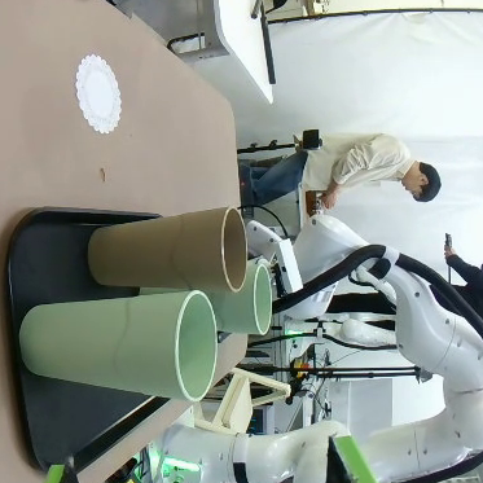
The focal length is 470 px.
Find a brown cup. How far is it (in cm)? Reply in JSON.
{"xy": [196, 249], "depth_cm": 42.4}
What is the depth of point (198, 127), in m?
0.88
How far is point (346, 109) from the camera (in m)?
2.92
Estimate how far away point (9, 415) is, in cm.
36.9
